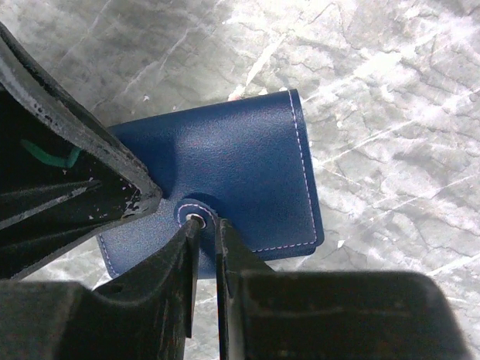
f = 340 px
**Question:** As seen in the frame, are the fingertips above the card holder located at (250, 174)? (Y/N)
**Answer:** N

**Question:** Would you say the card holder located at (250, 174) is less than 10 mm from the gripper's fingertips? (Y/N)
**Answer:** N

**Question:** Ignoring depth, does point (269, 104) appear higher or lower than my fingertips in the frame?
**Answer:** higher

